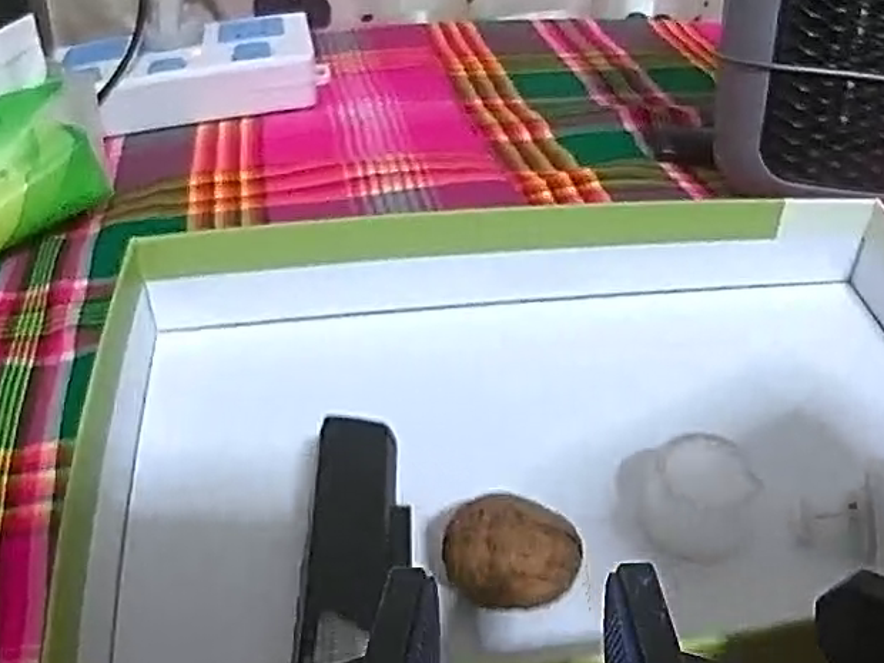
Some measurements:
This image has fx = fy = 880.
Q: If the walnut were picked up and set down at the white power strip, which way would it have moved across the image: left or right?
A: left
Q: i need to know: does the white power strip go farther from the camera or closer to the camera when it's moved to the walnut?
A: closer
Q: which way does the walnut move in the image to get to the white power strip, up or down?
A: up
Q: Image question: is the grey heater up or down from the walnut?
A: up
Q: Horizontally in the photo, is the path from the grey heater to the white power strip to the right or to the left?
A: left
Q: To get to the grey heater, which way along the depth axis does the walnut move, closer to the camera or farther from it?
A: farther
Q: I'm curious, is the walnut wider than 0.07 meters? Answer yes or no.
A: no
